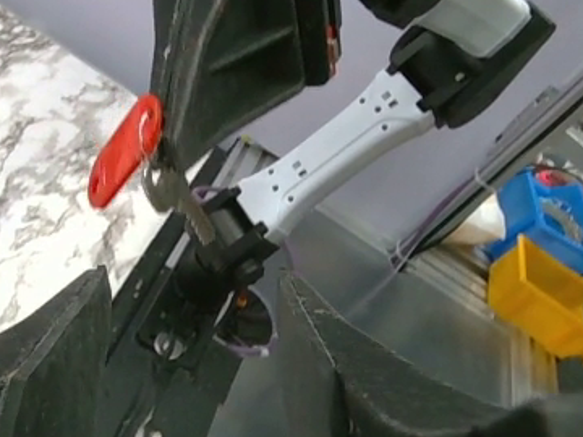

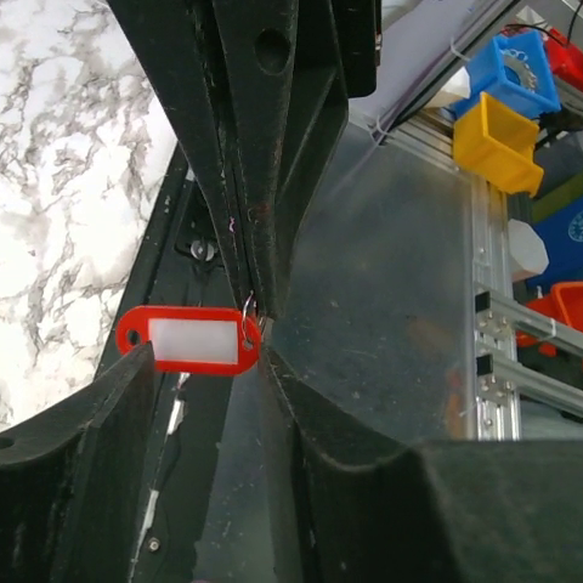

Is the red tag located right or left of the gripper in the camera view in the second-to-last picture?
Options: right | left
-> left
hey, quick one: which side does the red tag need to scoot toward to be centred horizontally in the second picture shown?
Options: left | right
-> right
